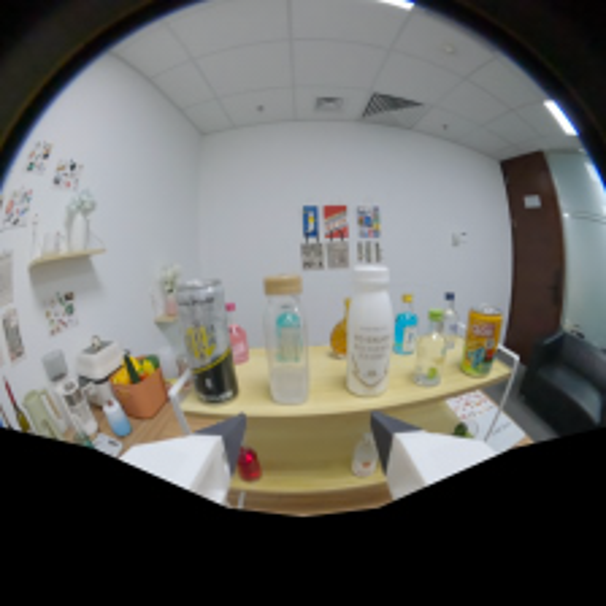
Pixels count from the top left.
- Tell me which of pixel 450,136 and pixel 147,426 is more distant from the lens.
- Pixel 450,136
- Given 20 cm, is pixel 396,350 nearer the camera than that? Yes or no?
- No
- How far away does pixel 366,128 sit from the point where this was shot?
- 177 cm
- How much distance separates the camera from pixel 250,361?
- 38 cm
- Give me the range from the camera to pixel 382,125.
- 175 cm
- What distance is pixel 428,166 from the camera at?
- 184 cm
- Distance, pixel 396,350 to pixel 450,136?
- 272 cm
